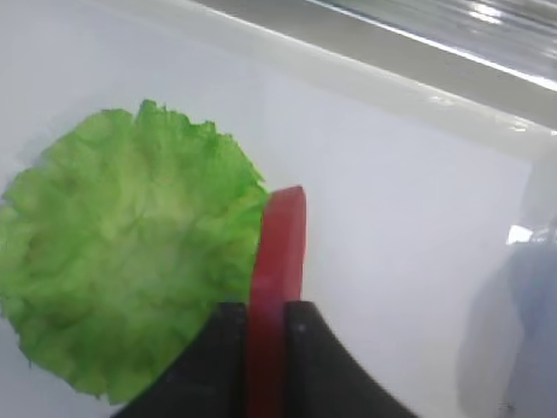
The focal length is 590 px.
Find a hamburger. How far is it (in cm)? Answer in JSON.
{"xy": [125, 262], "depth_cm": 23.9}
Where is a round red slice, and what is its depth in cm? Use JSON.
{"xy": [279, 245], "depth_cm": 12.5}
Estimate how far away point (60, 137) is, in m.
0.262
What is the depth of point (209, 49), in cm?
26.8
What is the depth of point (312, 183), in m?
0.266
